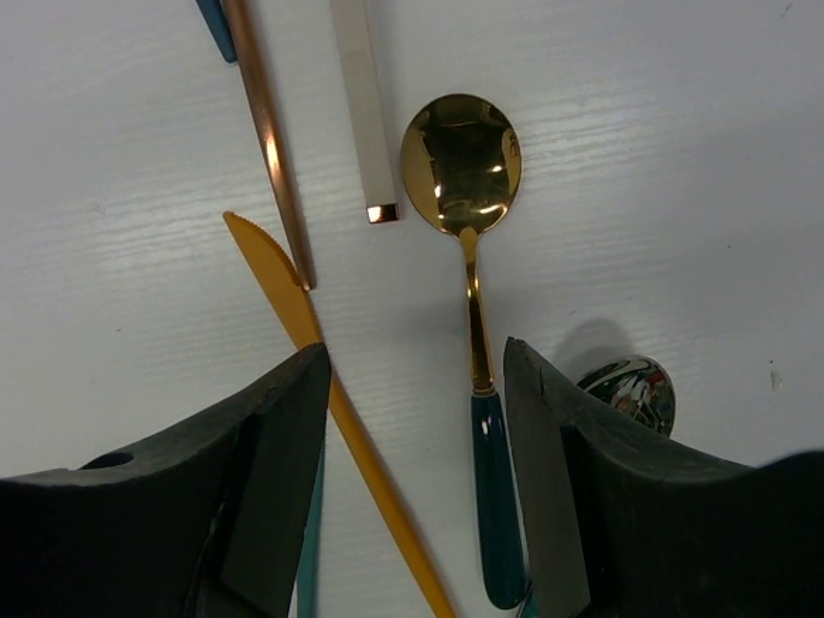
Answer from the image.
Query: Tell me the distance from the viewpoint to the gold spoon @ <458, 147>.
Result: 0.181 m
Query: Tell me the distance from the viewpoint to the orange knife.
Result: 0.202 m
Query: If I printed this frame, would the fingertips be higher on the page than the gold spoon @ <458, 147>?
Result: No
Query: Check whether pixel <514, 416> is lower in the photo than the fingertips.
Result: Yes
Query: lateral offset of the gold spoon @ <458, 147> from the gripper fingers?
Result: Right: 0.013 m
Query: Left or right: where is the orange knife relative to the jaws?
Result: Left
